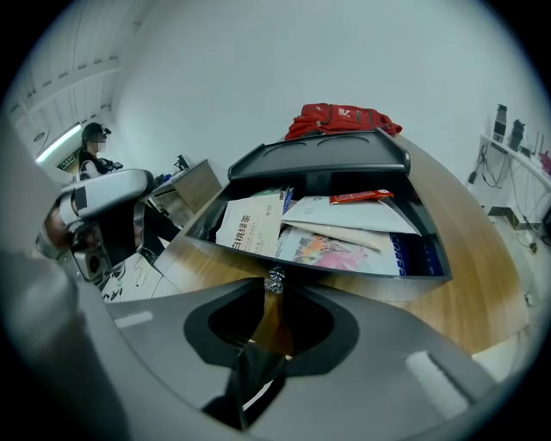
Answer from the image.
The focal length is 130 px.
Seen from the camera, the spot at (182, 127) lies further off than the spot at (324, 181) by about 85.7 cm.
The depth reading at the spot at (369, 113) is 41.3 cm.
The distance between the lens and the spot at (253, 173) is 17.6 cm.
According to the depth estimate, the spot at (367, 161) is 12.0 cm from the camera.
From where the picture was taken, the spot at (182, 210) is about 123.6 cm away.
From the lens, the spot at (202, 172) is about 119.8 cm away.
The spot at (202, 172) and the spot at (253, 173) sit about 131.7 cm from each other.
